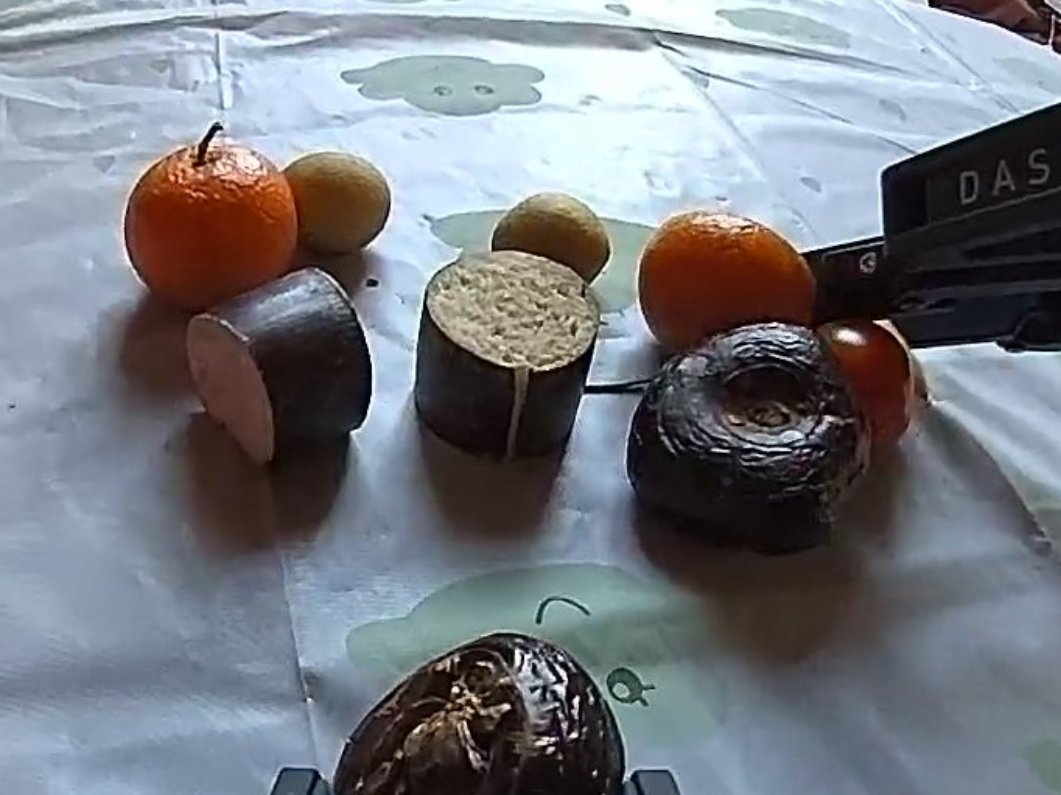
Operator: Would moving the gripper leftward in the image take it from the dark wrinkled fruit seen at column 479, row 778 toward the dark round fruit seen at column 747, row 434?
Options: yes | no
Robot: no
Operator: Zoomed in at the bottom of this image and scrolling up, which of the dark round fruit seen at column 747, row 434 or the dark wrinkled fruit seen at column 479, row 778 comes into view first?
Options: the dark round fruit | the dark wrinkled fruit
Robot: the dark wrinkled fruit
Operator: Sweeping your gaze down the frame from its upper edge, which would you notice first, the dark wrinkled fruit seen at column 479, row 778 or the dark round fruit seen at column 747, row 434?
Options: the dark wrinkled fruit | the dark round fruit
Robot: the dark round fruit
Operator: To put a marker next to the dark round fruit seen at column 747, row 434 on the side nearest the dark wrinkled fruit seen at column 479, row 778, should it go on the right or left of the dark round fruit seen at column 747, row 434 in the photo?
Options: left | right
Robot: left
